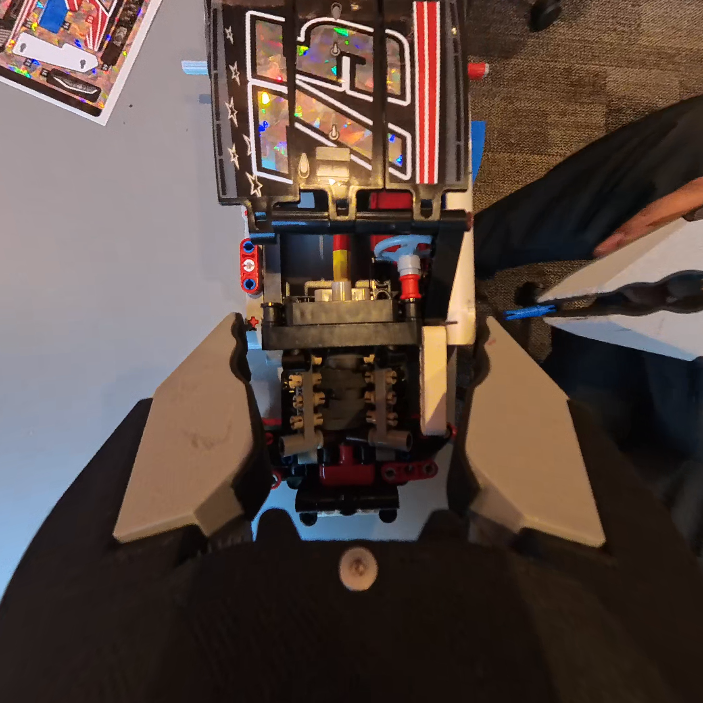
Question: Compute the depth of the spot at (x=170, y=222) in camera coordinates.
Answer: 0.159m

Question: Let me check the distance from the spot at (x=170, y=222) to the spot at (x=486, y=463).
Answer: 0.171m

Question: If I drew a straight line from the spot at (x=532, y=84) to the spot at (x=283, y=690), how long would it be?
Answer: 1.189m

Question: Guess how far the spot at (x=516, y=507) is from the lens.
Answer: 0.062m

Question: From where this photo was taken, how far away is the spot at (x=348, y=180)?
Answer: 0.090m

